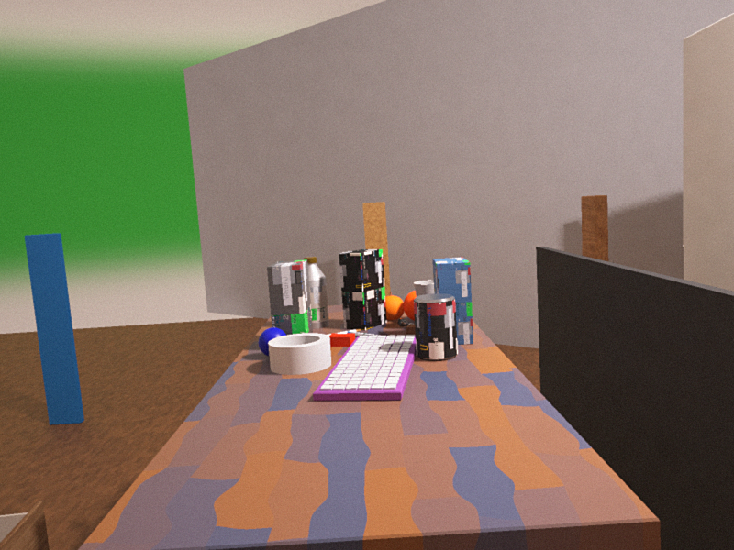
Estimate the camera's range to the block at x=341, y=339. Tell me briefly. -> Depth: 1.20 m.
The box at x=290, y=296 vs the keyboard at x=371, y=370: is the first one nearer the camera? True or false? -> False
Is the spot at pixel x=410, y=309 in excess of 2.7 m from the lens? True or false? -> False
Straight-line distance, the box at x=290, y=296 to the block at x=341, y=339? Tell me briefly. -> 0.13 m
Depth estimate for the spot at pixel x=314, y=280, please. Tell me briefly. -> Looks like 1.38 m.
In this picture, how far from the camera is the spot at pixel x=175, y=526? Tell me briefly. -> Close to 0.55 m.
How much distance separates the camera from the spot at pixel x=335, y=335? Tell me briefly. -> Somewhere near 1.22 m.
